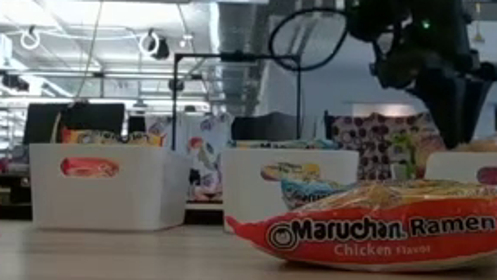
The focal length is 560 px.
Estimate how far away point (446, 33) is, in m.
0.602
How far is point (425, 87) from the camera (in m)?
0.590
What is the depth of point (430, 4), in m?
0.611
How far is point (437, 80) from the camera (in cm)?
58.0
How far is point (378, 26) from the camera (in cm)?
67.2
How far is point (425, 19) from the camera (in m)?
0.613
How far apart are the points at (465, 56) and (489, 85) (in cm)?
5.2
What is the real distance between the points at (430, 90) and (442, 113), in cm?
2.7
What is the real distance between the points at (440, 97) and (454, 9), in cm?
9.5
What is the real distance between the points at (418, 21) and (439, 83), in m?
0.084
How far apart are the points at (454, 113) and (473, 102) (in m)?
0.048
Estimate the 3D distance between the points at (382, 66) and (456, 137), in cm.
11.2
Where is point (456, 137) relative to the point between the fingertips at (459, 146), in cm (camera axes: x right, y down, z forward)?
-1.1, -0.9, -1.9
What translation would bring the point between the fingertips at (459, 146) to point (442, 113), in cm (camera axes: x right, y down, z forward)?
-2.4, -3.5, -1.5
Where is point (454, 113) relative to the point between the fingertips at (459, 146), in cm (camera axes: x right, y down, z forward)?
-1.5, -3.4, -2.6
